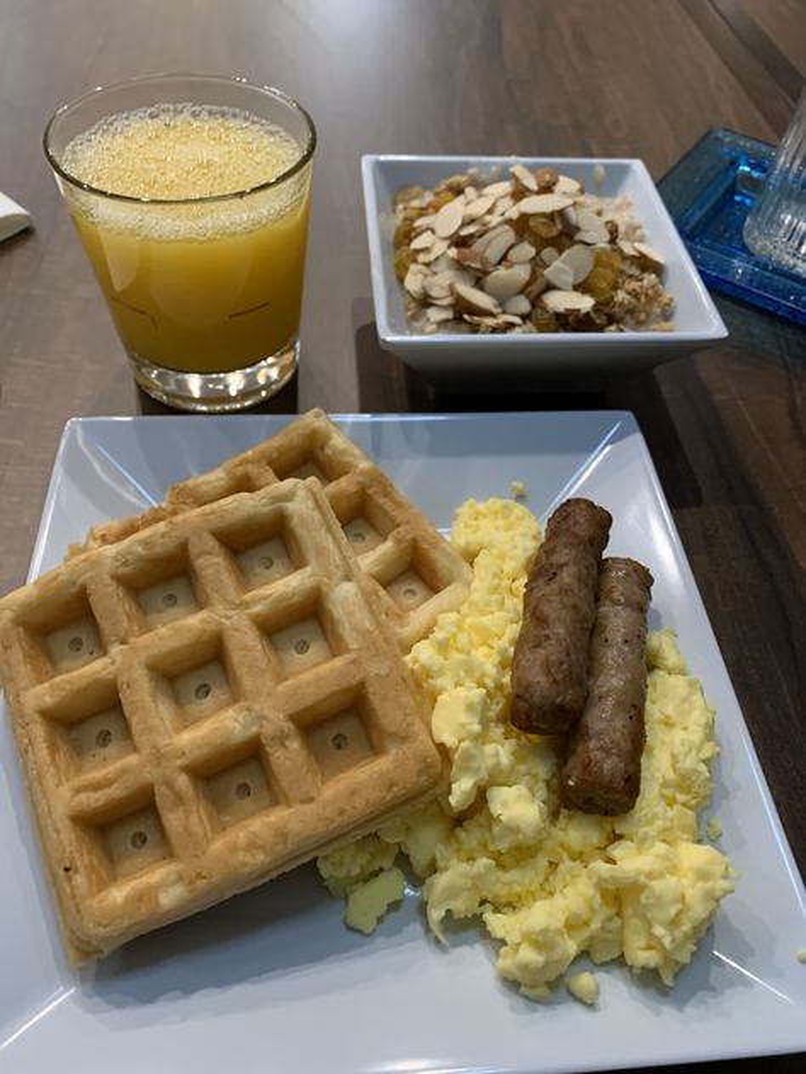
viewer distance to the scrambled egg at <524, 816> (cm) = 36.5
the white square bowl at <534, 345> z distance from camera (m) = 0.465
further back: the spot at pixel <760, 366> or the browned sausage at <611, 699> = spot at pixel <760, 366>
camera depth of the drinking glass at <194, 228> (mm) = 432
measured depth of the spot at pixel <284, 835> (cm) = 36.2
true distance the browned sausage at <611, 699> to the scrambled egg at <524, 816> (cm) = 4.0
